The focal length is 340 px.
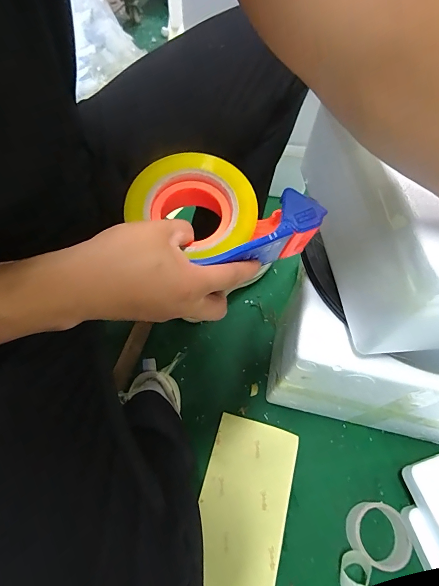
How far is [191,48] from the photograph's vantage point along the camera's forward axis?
1.327 feet

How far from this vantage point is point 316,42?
0.201 m

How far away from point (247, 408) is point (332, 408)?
15.9cm

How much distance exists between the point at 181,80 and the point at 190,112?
3.6cm

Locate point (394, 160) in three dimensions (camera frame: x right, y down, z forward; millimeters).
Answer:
(123, -93, 236)

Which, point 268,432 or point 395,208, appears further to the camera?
point 268,432

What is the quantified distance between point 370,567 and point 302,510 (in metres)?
0.118

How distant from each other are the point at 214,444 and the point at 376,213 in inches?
18.91

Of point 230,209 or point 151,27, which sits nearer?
point 230,209

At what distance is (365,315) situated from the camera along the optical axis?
1.293ft

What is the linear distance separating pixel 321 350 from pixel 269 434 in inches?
10.49

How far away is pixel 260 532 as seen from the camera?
55.5 centimetres

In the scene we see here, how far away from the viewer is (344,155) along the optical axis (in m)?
0.426

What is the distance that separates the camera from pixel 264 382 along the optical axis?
0.682 m

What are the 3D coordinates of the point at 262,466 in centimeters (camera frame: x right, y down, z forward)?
(7.8, 31.2, 60.6)

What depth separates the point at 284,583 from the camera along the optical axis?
527 mm

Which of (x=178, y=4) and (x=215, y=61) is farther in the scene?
(x=178, y=4)

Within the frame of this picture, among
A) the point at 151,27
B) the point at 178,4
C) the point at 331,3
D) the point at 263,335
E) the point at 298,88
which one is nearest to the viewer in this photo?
the point at 331,3

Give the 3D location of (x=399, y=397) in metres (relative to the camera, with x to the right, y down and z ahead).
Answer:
(0.251, 0.145, 0.468)

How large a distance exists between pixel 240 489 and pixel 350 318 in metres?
0.372

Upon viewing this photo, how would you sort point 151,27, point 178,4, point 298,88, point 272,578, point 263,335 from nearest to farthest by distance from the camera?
point 298,88 → point 272,578 → point 263,335 → point 178,4 → point 151,27

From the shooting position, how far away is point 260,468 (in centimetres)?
60.4

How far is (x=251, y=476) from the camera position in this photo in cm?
59.9
